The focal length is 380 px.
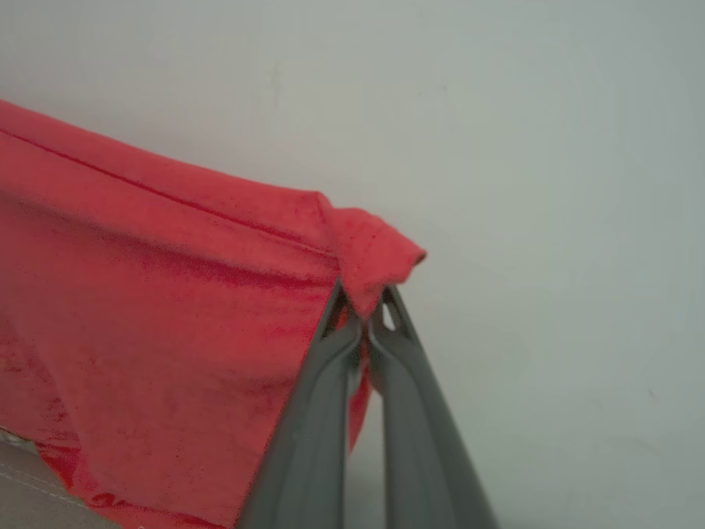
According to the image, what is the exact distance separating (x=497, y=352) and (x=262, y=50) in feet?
0.787

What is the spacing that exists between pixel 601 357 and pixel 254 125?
272 millimetres

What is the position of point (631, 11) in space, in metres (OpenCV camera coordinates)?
(0.130, -0.118, 0.167)

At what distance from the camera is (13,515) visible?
23.9 centimetres

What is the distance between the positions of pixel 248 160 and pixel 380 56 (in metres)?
0.095

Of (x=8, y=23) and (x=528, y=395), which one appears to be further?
(x=528, y=395)

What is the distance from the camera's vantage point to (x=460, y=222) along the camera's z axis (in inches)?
8.91

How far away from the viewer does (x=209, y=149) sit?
22.8 cm

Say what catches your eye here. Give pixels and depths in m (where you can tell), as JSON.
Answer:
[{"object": "garment", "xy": [99, 280]}, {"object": "pale wall", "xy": [603, 179], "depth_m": 0.203}]

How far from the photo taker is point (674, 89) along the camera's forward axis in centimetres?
17.9

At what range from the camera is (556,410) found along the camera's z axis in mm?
284

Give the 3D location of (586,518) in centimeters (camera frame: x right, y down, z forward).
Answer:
(21.9, 23.8, 34.4)

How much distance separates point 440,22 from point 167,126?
0.162 m

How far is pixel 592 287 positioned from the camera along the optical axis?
23.3 cm

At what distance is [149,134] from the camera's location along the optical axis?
229 mm

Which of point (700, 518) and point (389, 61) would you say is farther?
point (700, 518)

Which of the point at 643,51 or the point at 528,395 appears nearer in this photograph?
the point at 643,51

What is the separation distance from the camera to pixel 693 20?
0.539 ft
